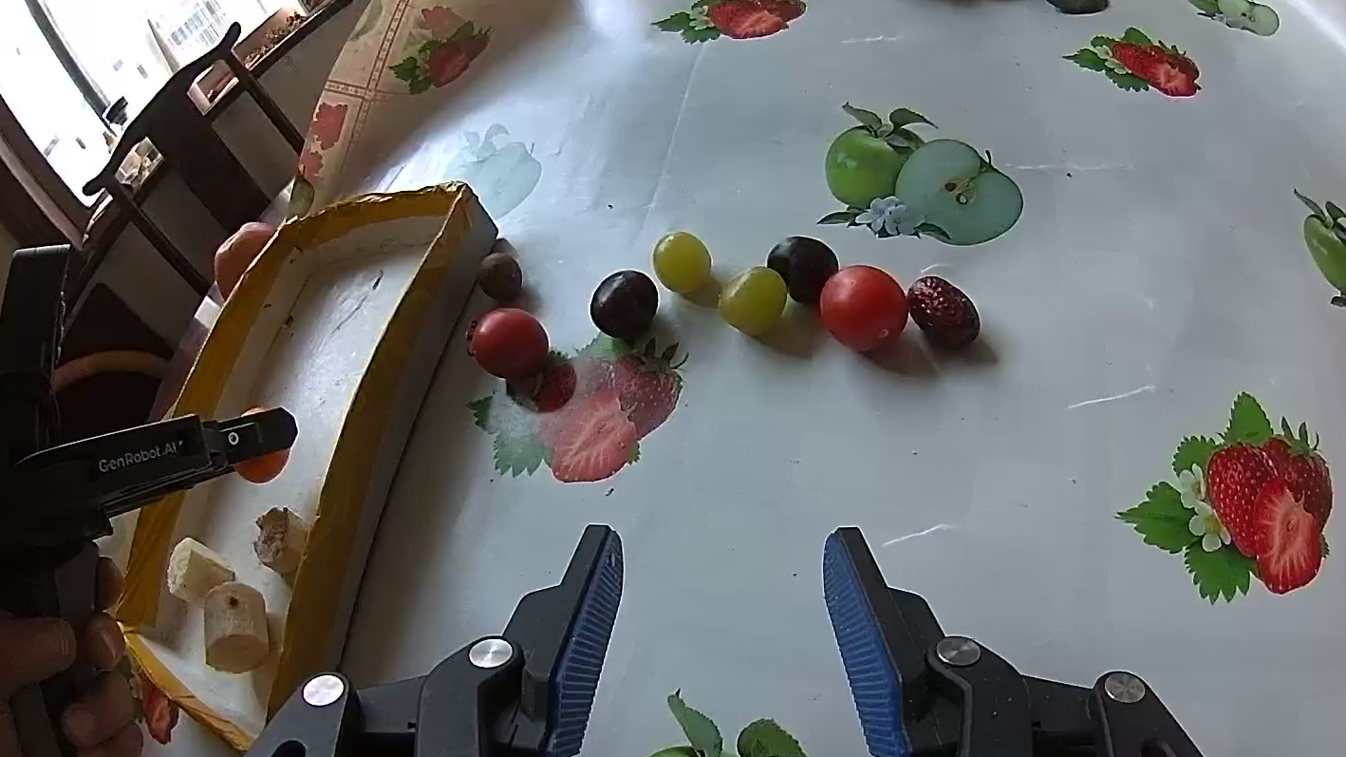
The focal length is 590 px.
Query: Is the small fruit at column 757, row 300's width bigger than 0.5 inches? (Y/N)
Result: Y
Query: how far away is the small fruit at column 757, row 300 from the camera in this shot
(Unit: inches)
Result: 8.3 inches
